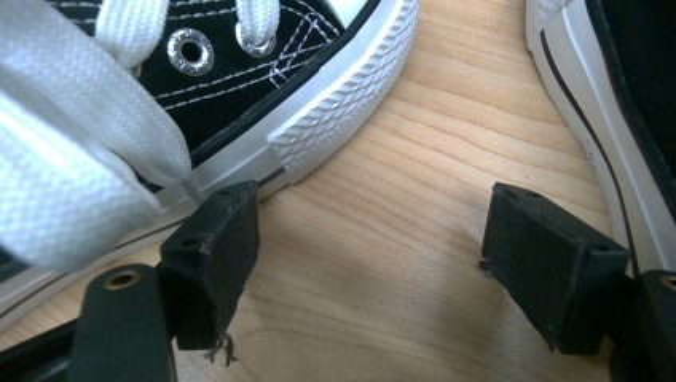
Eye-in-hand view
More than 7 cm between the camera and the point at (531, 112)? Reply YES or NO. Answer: YES
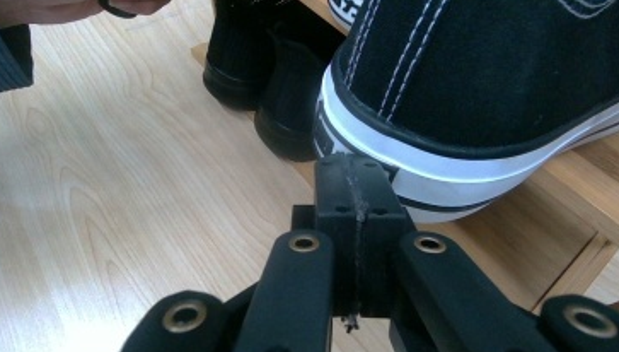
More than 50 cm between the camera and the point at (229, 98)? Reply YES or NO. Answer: NO
